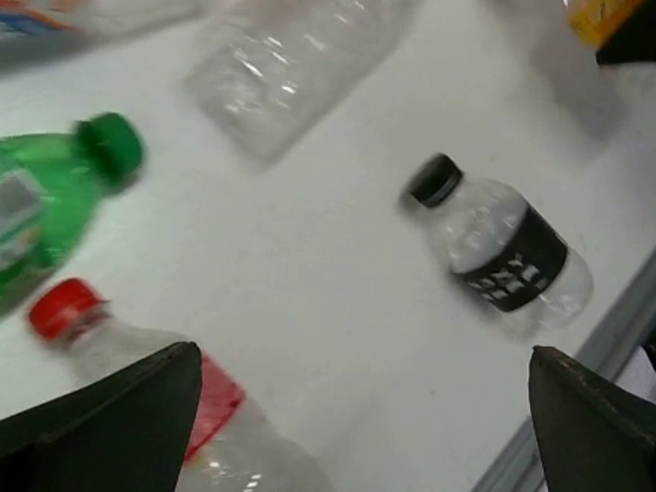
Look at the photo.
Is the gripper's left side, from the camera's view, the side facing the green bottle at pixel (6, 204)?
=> Yes
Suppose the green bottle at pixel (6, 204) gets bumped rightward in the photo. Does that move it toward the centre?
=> Yes
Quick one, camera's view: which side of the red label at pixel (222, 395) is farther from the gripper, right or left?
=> Left
